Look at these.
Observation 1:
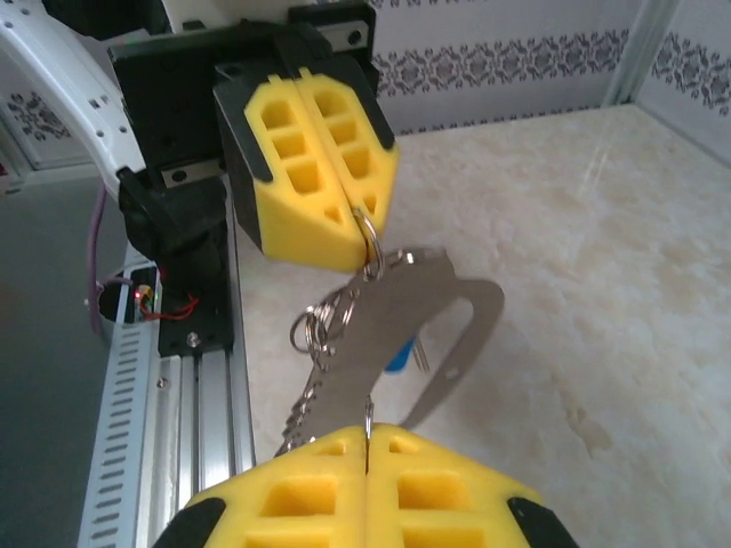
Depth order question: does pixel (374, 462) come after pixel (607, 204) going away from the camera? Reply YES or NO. NO
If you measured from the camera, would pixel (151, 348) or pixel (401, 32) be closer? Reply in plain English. Pixel (151, 348), it seems.
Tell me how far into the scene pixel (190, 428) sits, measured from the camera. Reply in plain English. 38.3 cm.
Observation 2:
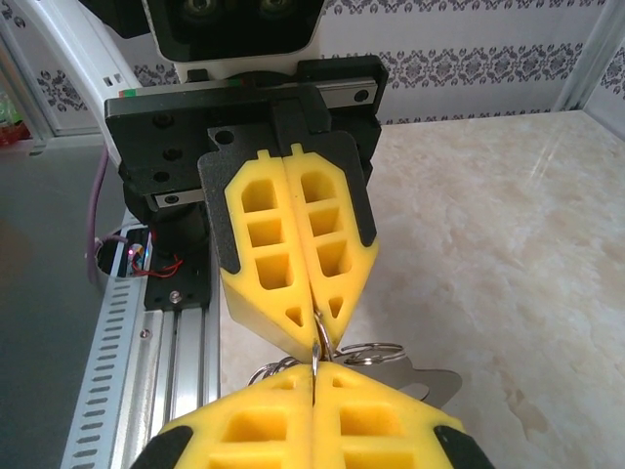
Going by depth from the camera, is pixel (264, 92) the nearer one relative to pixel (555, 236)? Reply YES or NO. YES
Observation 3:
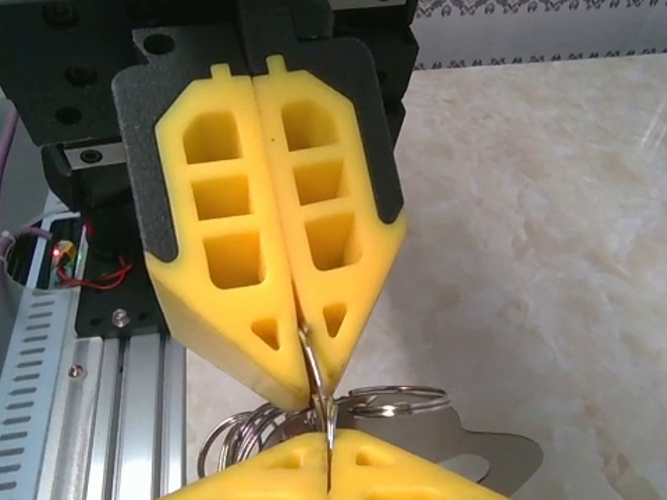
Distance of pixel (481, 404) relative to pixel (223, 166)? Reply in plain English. Approximately 32.7 cm.
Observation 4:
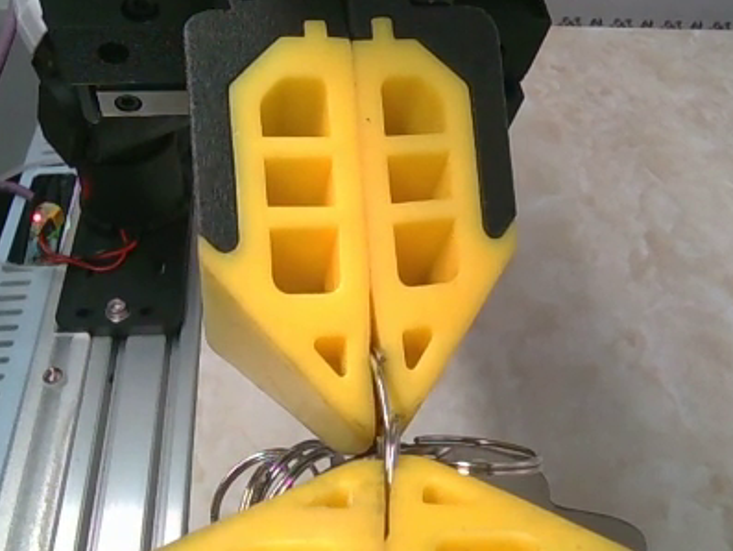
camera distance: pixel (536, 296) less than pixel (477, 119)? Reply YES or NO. NO
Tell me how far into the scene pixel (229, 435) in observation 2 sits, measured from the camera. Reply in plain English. The depth is 6.7 cm.
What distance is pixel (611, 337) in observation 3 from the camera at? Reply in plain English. 41.9 cm or so.
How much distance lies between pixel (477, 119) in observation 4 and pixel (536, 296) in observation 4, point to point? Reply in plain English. Approximately 36.0 cm.
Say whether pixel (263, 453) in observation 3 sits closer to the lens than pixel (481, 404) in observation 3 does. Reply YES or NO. YES
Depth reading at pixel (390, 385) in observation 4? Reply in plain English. Approximately 10.8 cm.
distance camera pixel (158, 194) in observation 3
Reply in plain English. It's about 9.8 cm away.
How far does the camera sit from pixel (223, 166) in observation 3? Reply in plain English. Pixel (223, 166) in observation 3 sits about 10.1 cm away.
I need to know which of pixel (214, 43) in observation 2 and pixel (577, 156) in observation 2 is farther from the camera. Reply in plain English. I think pixel (577, 156) in observation 2.
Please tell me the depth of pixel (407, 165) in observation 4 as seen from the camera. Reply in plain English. Maybe 11.5 cm.
